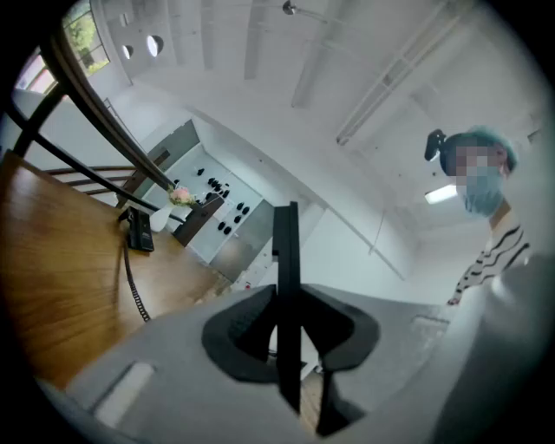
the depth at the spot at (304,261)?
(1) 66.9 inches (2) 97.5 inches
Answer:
1
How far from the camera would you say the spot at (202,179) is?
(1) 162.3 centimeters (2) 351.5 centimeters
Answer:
2
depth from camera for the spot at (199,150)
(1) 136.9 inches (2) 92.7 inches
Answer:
1
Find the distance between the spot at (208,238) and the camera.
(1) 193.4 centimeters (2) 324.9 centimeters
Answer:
2
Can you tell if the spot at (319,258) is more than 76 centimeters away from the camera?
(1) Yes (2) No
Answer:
1
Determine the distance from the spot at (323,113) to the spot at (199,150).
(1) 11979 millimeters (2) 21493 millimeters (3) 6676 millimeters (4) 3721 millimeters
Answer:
4
